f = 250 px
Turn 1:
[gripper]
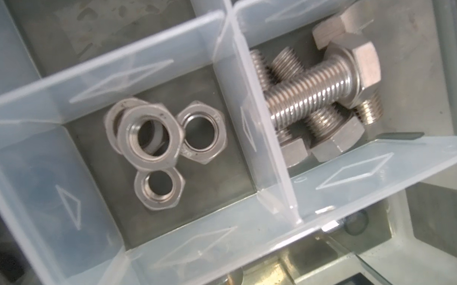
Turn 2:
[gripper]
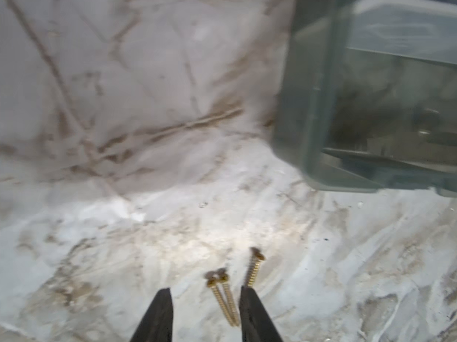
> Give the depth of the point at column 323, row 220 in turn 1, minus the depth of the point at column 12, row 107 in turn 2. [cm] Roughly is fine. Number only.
-3
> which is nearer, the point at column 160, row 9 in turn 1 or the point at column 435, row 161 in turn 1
point at column 435, row 161 in turn 1
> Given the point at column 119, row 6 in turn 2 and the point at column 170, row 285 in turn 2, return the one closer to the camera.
point at column 119, row 6 in turn 2
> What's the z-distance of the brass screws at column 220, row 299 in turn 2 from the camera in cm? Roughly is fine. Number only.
16
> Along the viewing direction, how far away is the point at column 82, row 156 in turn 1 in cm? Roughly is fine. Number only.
12
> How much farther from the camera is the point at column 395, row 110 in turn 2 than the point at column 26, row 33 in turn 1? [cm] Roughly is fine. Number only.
4
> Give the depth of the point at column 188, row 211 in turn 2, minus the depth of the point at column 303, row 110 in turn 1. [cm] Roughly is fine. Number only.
4
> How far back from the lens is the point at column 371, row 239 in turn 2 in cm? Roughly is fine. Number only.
18
